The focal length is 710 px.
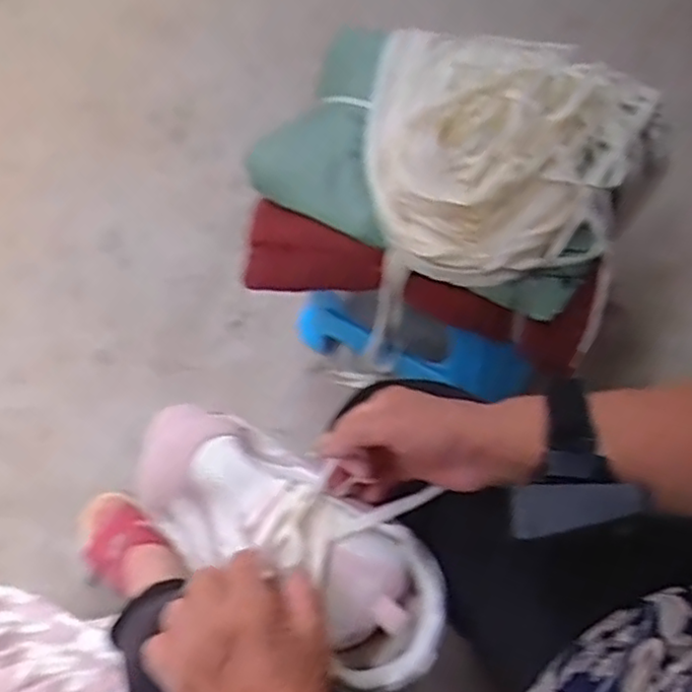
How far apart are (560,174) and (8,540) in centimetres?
78.3

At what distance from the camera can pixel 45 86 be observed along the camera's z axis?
117.4 centimetres

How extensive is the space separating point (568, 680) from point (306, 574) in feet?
0.533

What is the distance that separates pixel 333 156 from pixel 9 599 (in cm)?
53.4

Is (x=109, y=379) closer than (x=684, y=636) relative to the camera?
No

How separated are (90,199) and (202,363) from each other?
0.311 metres

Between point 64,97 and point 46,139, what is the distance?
0.090 meters

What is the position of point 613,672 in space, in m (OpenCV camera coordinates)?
(0.145, 0.177, 0.383)

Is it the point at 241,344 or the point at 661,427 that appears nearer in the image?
the point at 661,427

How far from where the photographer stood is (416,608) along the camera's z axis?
48.0cm

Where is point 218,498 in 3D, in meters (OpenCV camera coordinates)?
(-0.086, 0.104, 0.480)

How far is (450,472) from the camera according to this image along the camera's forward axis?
1.448 feet

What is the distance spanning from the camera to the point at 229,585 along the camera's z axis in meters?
0.390

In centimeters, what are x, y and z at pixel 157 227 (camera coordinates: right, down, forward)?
(-28.6, -18.0, 107.4)

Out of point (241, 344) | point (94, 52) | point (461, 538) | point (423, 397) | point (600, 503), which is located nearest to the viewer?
point (600, 503)

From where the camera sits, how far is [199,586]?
413mm

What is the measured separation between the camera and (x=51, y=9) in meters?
1.282

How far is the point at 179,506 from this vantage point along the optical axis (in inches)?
19.59

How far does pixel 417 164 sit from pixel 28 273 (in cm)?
65.3

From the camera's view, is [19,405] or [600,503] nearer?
[600,503]

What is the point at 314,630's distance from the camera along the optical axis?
1.276ft

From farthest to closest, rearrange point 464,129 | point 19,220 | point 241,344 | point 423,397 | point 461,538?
point 19,220 > point 241,344 > point 464,129 > point 461,538 > point 423,397

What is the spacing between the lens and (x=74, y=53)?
121.1 centimetres
